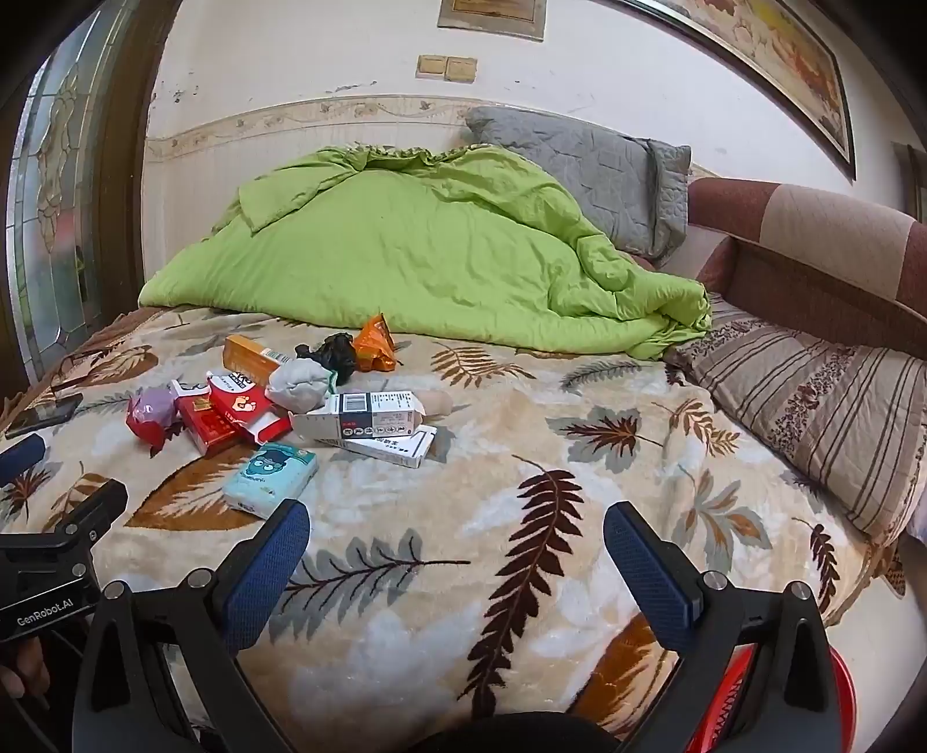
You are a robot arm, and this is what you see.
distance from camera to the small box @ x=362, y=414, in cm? Roughly 30.2cm.
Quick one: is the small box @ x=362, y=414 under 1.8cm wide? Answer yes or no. No.
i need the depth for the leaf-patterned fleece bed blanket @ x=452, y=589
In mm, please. Depth: 207mm.
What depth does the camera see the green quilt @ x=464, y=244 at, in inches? It's about 26.9in away.
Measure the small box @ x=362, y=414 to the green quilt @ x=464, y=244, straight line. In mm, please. Roughly 514mm.
